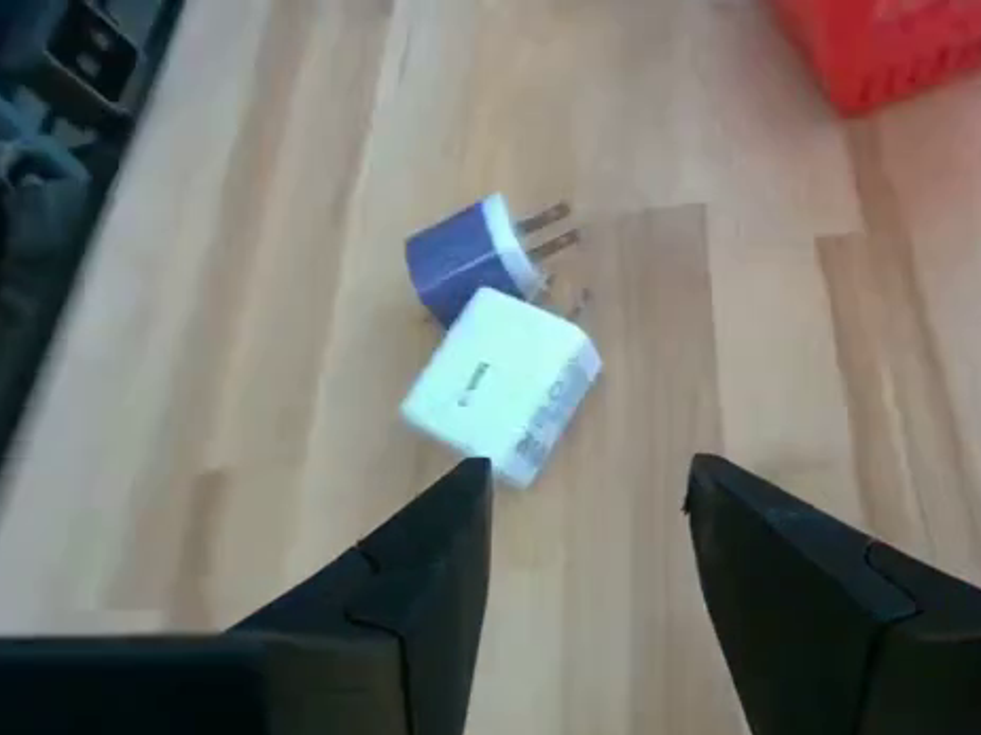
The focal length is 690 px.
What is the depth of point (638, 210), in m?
0.230
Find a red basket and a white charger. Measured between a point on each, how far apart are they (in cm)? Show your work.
Red basket: pixel (888, 45), depth ≈ 18.9 cm
White charger: pixel (511, 371), depth ≈ 18.7 cm
Difference across the image ≈ 13.8 cm
Depth difference = 18.9 - 18.7 = 0.2 cm
Total distance = sqrt(difference across the image^2 + depth difference^2) = sqrt(13.8^2 + 0.2^2) = 13.8 cm
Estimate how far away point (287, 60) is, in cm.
33.1
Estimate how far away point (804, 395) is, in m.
0.188
